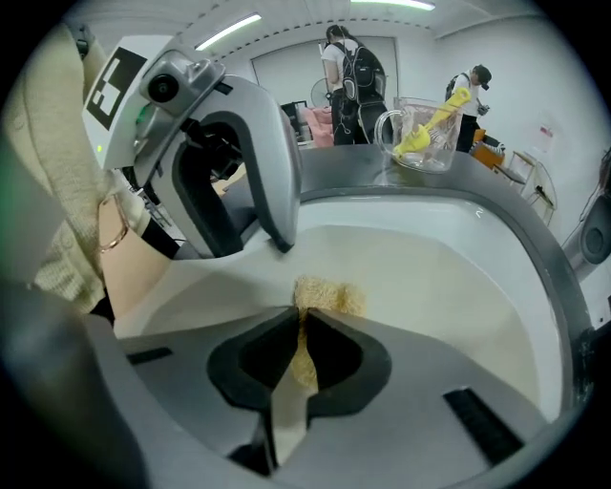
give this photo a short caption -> robot gripper working over a white basin
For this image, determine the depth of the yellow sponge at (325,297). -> 11.8 cm
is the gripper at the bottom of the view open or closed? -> it's nearly closed, with its black fingertips close together.
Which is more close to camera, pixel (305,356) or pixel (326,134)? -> pixel (305,356)
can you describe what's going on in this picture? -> a gripper is reaching into a white basin with a grey rim, where there's a tan, spongy-looking thing by its fingertips. a second gripper is on the left, and a clear pitcher with something yellow in it sits by the far rim. two people are standing in the white room behind, one of them wearing a black backpack.
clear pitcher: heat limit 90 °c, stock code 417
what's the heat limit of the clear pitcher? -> the clear pitcher's heat limit is 90 °c.
